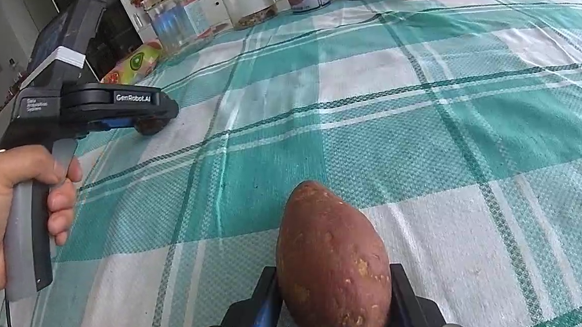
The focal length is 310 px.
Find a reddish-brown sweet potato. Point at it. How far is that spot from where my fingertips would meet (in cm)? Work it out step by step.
Where the fingertips would meet: pixel (334, 280), depth ≈ 12.9 cm
Reddish-brown sweet potato: pixel (330, 252), depth ≈ 9.2 cm
Ahead = object depth - fingertip depth = 9.2 - 12.9 = -3.7 cm
Right of the fingertips ≈ -0.1 cm
Down from the fingertips ≈ -1.9 cm
Total distance = √(ahead² + right² + down²) = √((-3.7)² + (-0.1)² + (-1.9)²) = 4.2 cm
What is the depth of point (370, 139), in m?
0.184
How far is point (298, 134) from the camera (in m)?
0.203
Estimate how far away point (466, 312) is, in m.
0.106
